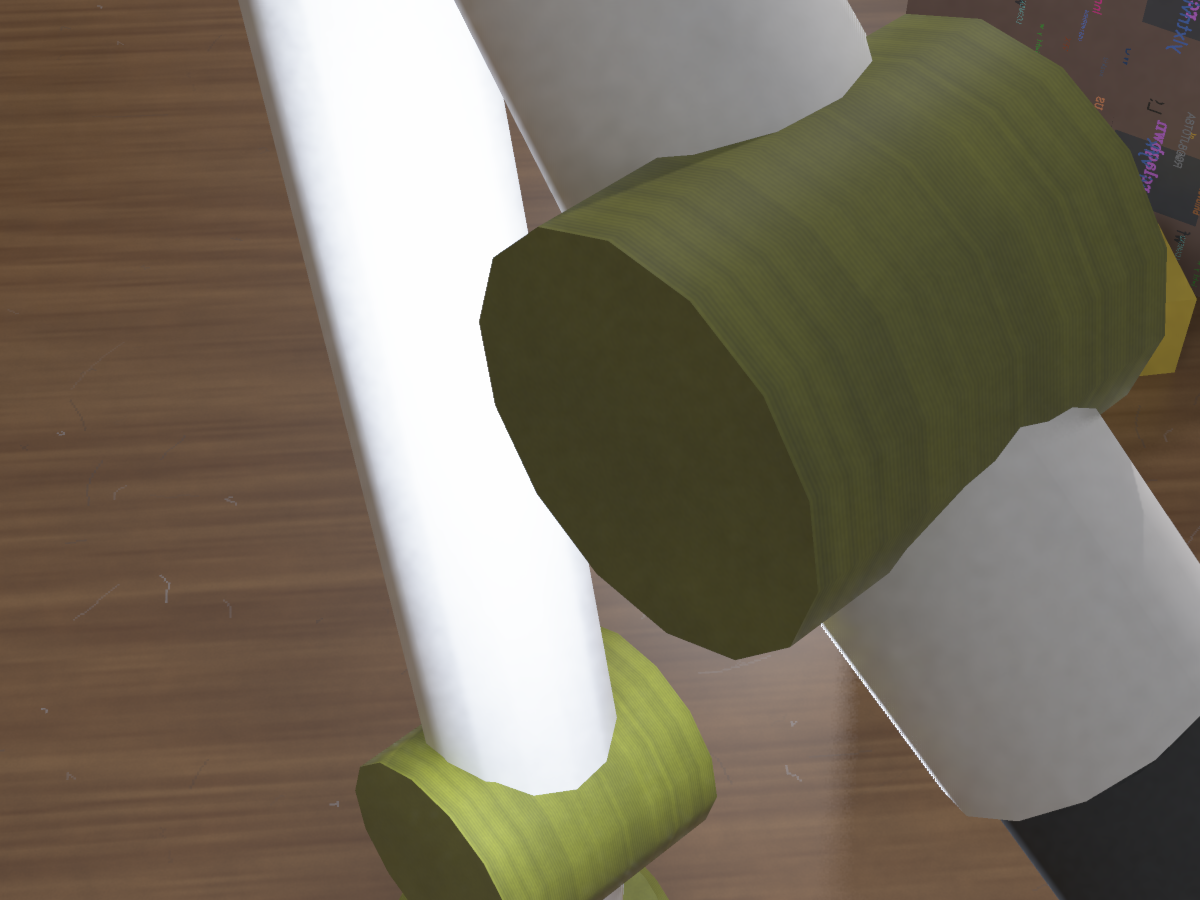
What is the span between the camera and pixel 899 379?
28.2cm

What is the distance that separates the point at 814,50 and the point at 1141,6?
1.828 feet

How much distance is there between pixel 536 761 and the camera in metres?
0.559

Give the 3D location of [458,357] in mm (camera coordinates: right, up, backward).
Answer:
(-30, 20, -489)

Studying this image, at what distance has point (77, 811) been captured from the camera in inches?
28.25

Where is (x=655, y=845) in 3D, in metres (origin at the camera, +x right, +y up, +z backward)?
(0.014, -0.102, -0.589)

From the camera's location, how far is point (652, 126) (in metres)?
0.301

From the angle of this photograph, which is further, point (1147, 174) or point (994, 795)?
point (1147, 174)

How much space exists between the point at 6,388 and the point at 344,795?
0.224m

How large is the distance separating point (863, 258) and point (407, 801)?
321 millimetres

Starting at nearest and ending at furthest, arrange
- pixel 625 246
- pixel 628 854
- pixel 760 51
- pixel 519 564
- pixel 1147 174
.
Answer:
pixel 625 246 < pixel 760 51 < pixel 519 564 < pixel 628 854 < pixel 1147 174

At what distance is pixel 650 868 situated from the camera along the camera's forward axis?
71.0 cm

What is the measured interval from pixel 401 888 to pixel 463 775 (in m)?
0.061

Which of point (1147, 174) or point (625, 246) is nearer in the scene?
point (625, 246)

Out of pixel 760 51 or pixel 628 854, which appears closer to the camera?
pixel 760 51

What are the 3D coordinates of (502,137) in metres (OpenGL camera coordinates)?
(-0.020, 0.065, -0.477)

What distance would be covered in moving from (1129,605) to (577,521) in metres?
0.077

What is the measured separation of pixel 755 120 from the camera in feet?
0.974

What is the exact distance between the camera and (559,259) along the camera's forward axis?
0.290 m

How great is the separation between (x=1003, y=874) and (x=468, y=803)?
0.225 metres

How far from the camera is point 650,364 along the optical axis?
0.939 feet

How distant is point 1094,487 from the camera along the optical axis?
0.307 m

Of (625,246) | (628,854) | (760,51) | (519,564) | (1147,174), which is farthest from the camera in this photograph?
(1147,174)
